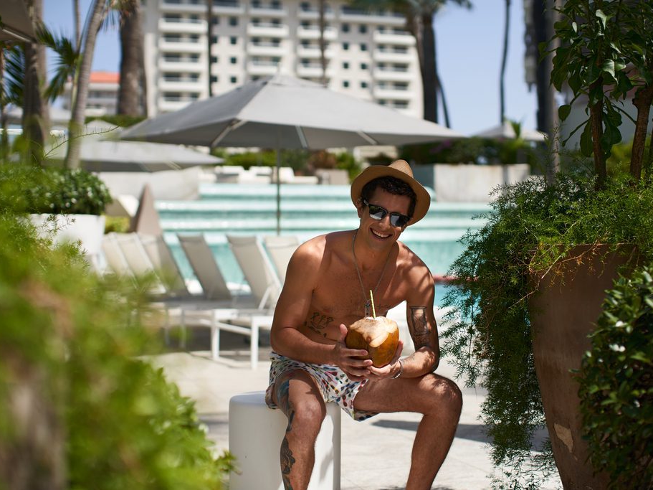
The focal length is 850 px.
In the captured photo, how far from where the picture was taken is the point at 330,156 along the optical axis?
27656 mm

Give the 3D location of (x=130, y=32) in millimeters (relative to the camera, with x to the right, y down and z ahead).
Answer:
(-4707, -5085, 20328)

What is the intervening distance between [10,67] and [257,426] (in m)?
8.24

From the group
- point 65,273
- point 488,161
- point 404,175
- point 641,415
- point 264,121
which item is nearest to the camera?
point 65,273

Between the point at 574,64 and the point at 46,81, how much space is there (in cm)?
926

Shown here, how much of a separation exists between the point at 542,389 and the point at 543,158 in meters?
0.99

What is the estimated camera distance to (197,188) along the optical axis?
21283 millimetres

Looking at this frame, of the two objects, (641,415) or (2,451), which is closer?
(2,451)

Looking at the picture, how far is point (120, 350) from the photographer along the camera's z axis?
45.7 inches

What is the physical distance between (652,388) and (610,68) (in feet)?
4.02

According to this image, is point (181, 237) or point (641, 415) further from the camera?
point (181, 237)

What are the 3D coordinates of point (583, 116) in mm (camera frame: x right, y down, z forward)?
(1896, -945, 6216)

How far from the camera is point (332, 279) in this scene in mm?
3379

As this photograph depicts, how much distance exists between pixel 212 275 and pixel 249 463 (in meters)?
5.55

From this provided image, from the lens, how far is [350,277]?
3.40 metres

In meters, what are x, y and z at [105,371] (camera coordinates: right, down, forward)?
(-0.29, 0.16, 1.10)

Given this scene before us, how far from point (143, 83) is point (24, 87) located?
120 ft

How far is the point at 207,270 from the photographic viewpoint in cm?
867

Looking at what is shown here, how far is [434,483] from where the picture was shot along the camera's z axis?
387 cm

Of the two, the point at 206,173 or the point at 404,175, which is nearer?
the point at 404,175

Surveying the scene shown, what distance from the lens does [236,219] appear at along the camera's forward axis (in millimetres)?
19365

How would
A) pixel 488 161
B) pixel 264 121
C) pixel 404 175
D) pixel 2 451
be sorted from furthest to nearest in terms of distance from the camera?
1. pixel 488 161
2. pixel 264 121
3. pixel 404 175
4. pixel 2 451

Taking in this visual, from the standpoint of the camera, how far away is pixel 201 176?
79.9 ft
